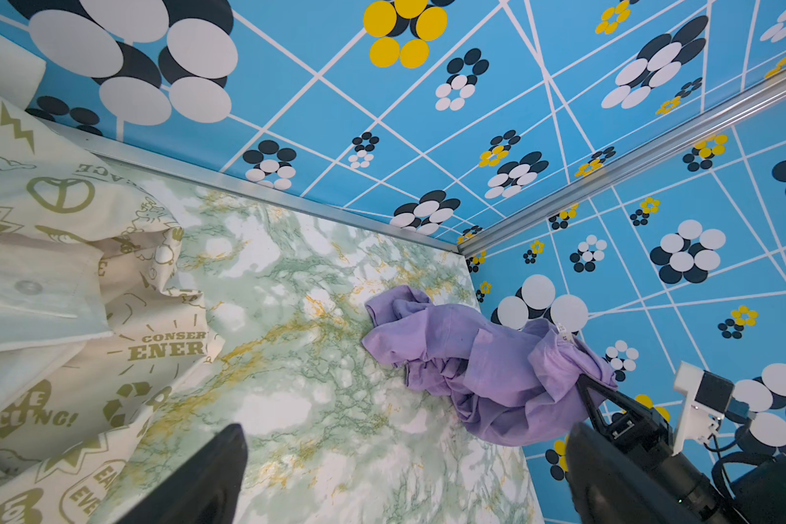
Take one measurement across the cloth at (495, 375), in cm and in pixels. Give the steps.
Physical size: about 29.3 cm
Opposite edges: (362, 343), (578, 395)
Apparent size = sqrt((578 - 362)^2 + (395 - 343)^2) = 222 px
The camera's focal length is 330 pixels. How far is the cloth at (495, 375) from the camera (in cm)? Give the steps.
Distance from the camera = focal length * physical size / apparent size = 330 * 29.3 / 222 = 43.6 cm
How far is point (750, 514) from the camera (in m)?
0.30
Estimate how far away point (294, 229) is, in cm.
46.1
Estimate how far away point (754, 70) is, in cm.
52.7
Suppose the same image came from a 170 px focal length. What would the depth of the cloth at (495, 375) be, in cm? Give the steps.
Distance from the camera = focal length * physical size / apparent size = 170 * 29.3 / 222 = 22.4 cm
